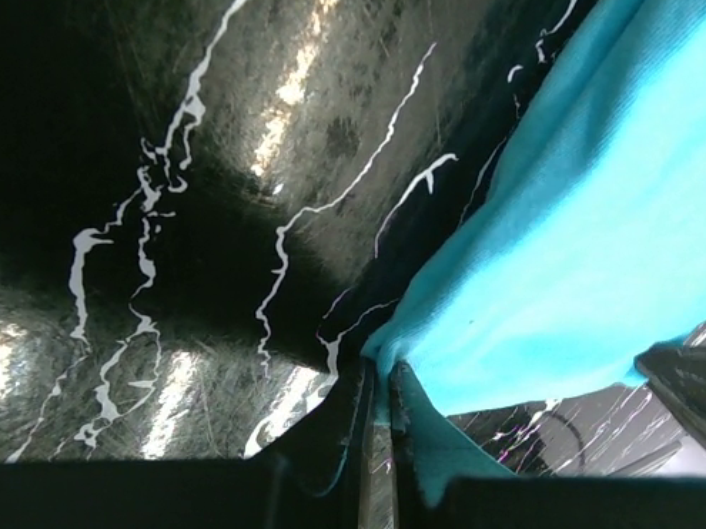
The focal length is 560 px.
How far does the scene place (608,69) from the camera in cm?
11.0

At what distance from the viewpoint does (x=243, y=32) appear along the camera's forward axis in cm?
7.9

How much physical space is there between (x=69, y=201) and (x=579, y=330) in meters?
0.161

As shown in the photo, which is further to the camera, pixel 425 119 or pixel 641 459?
pixel 641 459

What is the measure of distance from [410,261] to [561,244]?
38 millimetres

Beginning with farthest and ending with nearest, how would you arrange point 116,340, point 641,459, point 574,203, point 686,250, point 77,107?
point 641,459 > point 686,250 > point 574,203 > point 116,340 > point 77,107

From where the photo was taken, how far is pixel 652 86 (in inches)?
4.27

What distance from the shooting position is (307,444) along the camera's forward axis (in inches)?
3.40

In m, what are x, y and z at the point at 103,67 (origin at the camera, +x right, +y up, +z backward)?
(-0.031, 0.024, -0.073)

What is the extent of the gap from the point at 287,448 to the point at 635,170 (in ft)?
0.333

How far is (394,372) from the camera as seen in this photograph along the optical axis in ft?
0.437

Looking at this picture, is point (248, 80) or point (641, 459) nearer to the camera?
point (248, 80)

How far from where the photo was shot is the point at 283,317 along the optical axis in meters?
0.121

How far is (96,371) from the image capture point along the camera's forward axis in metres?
0.103

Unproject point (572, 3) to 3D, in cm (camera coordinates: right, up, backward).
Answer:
(4.2, 5.0, -10.7)

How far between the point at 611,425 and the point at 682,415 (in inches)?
4.70

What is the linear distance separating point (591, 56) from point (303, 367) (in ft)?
0.306

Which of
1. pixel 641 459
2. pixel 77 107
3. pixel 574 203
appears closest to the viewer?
pixel 77 107

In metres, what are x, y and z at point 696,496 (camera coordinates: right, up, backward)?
(0.021, -0.014, -0.031)

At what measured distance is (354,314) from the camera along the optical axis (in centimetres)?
13.3

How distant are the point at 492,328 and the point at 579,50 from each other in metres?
0.072

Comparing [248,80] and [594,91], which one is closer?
[248,80]

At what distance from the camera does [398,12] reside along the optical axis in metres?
0.089
